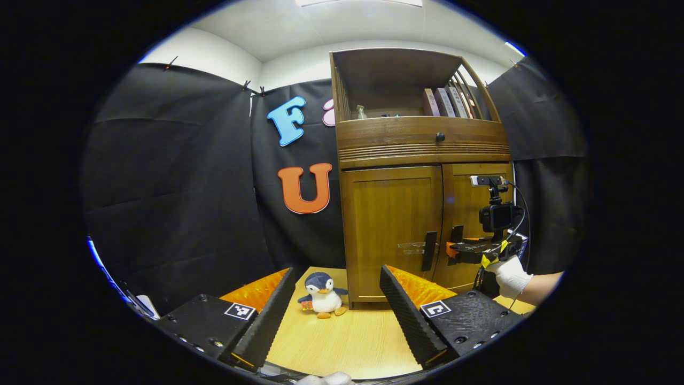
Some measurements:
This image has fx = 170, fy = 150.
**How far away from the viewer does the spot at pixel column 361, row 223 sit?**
About 0.443 meters

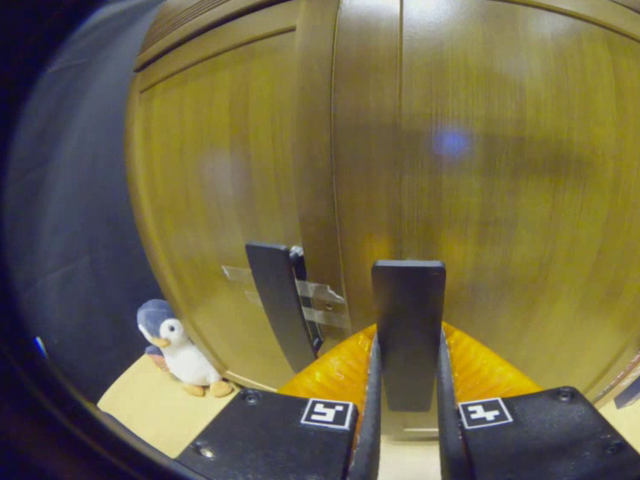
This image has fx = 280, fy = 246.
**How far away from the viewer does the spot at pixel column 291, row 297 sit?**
About 0.169 meters

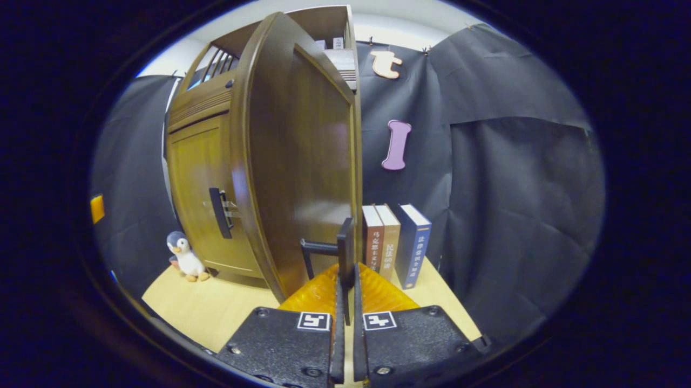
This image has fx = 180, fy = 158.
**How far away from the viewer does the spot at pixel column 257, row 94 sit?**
About 0.080 meters

